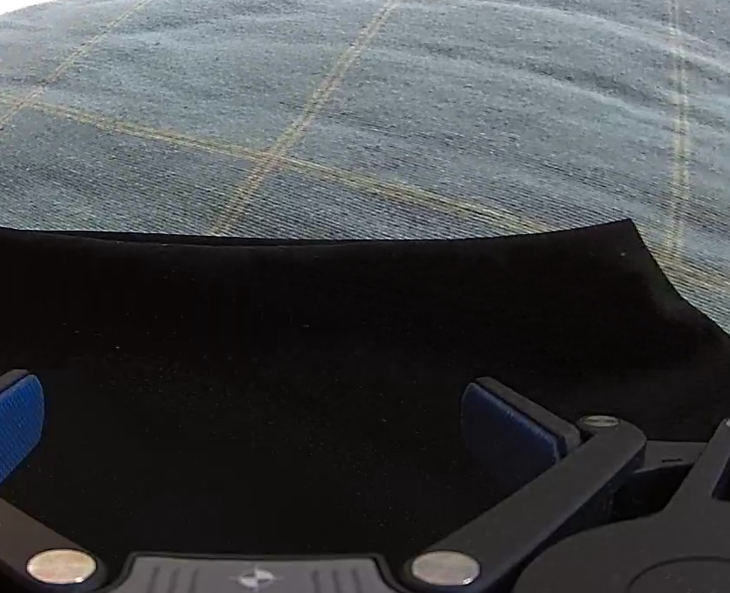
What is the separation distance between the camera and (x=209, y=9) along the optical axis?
349mm

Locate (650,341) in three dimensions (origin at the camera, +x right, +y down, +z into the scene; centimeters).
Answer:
(8.8, 1.5, 18.6)

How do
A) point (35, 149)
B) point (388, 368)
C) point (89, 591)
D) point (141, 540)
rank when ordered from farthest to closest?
1. point (35, 149)
2. point (388, 368)
3. point (141, 540)
4. point (89, 591)

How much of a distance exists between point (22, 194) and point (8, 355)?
9.4cm

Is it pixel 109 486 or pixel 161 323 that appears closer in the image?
pixel 109 486

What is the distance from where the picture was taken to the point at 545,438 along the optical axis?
0.10 metres

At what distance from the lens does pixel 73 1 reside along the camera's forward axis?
38.5 centimetres

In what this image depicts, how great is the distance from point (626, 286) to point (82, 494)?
7.02 inches

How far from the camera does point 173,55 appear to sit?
319mm

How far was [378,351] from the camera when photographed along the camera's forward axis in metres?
0.20

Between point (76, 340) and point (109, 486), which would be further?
point (76, 340)

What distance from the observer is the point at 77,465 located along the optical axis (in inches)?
7.32

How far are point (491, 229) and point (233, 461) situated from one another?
4.69 inches

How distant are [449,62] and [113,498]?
0.23 meters

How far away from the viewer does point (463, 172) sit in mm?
248

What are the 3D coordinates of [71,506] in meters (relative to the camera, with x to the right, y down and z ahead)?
(-0.087, 0.066, 0.178)

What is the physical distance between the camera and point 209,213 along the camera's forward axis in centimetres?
24.7

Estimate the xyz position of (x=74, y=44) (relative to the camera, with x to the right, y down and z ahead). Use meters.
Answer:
(-0.170, -0.150, 0.340)

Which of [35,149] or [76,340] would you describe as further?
[35,149]

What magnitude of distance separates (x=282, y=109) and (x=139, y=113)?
0.235 feet

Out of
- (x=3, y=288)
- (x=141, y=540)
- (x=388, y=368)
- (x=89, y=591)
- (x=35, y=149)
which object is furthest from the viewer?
(x=35, y=149)

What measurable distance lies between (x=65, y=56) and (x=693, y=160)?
0.33m

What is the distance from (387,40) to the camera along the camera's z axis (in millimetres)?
309
